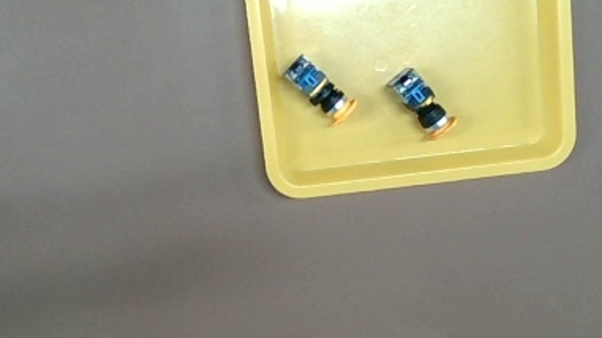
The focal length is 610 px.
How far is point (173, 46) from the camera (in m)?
0.666
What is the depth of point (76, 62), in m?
0.669
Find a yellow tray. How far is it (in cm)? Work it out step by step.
Pixel: (465, 3)
Edges: (254, 76), (571, 38)
Size in the image = √((571 - 254)² + (76 - 38)²) = 319 px
True size ≈ 33.4 cm
Distance = focal length · true size / size in the image = 610 · 33.4 / 319 = 63.9 cm
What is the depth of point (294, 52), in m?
0.667
